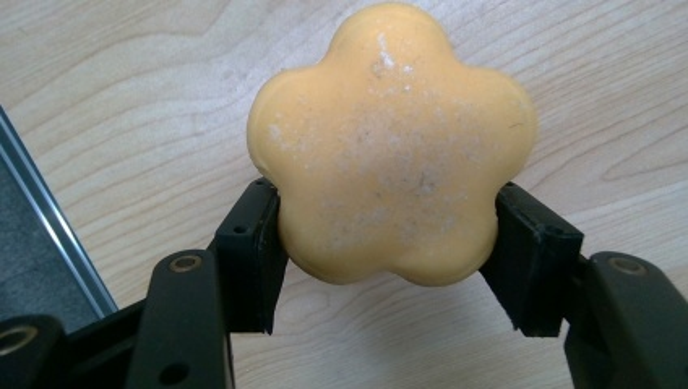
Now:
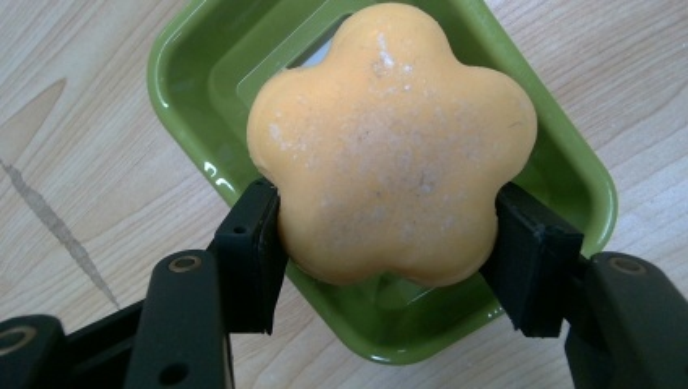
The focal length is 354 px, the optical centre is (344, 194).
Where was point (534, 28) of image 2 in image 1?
out of view
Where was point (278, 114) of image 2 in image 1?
moved
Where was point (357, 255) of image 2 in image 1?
moved
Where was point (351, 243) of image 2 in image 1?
moved
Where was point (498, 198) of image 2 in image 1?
on the gripper
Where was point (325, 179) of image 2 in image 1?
moved
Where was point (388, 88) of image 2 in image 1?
moved
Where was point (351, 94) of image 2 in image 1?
moved
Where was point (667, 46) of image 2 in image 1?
out of view
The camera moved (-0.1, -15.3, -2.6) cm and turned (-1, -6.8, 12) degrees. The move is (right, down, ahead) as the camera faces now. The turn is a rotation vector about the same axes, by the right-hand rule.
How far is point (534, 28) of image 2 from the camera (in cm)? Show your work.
In image 1: out of view, so can't triangulate
Estimated depth ~ 12.0 cm
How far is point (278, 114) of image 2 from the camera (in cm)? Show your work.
In image 1: it moved, so can't triangulate
Estimated depth ~ 7.8 cm
